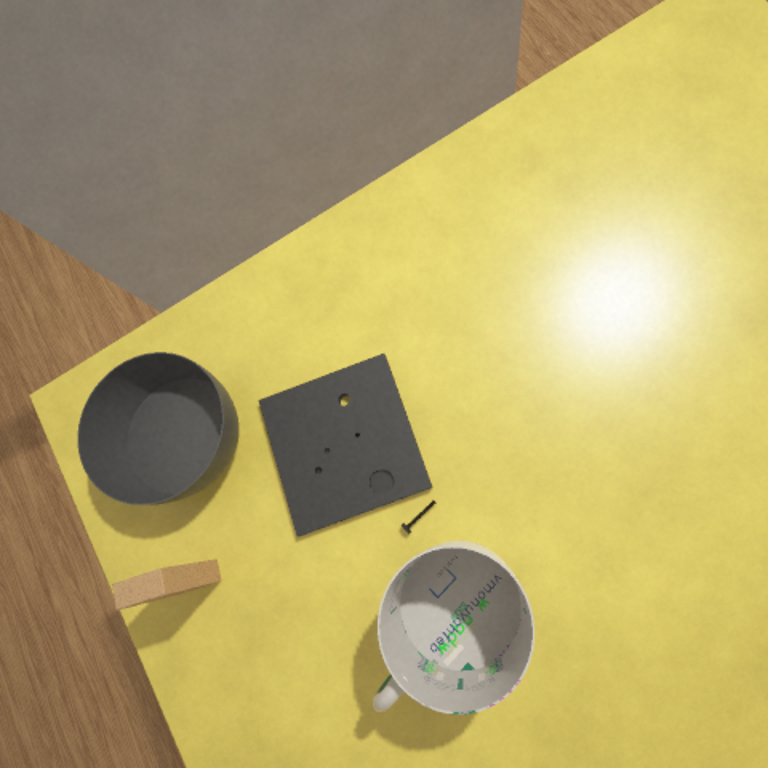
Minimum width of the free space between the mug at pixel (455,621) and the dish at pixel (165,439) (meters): 0.162
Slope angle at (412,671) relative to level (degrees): 90
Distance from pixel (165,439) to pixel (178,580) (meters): 0.134
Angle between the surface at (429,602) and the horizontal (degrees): 0
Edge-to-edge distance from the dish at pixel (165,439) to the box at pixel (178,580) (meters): 0.048
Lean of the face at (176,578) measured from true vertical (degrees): 0
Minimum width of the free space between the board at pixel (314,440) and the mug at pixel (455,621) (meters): 0.042
